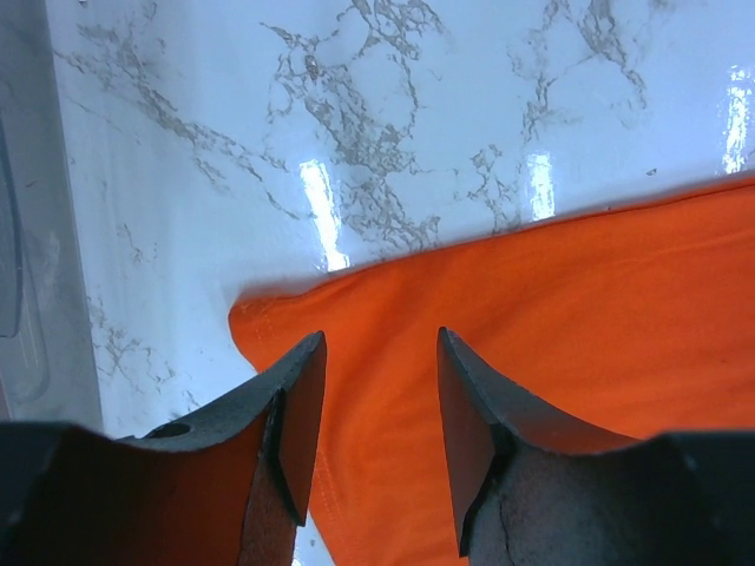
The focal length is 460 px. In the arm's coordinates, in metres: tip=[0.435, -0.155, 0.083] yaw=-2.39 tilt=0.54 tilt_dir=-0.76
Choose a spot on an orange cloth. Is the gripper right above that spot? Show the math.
Orange cloth: pixel (617, 313)
Going straight down, the gripper lands at: (386, 277)
Error right in the picture ≈ 0.108 m
Error up in the picture ≈ -0.018 m
Picture right, in the arm's axes = (cos(yaw), sin(yaw)) = (cos(-2.39), sin(-2.39)) = (-0.731, -0.683)
Picture up, in the arm's axes = (-sin(yaw), cos(yaw)) = (0.683, -0.731)
Move = error right × picture right + error up × picture up = 0.108 × (-0.731, -0.683) + (-0.018) × (0.683, -0.731) = (-0.091, -0.061) m
Target = tip + move = (0.435, -0.155) + (-0.091, -0.061) = (0.344, -0.216) m
Length of the move = √((-0.091)² + (-0.061)²) = 0.110 m
Lined up (within 0.02 m)? 0.110 ≥ 0.02, so no
